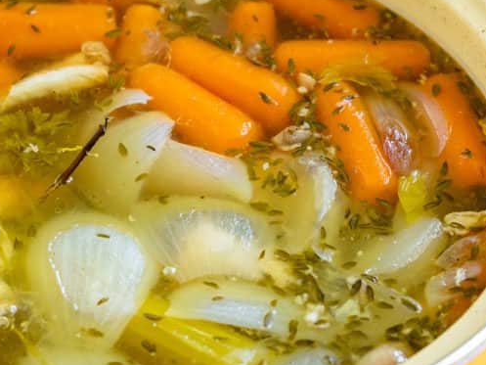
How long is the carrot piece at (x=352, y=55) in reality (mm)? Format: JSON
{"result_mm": 56}
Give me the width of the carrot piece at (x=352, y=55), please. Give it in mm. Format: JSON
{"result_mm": 14}
